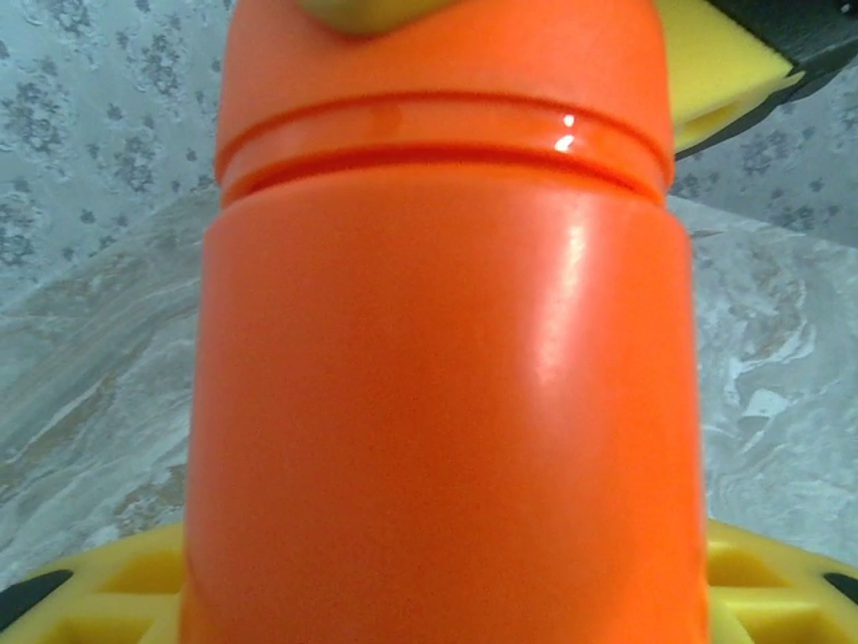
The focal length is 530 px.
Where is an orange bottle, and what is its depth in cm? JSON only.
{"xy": [441, 377], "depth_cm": 4.6}
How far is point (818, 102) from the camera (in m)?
0.477
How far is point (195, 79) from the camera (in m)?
0.477
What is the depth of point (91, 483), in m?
0.289
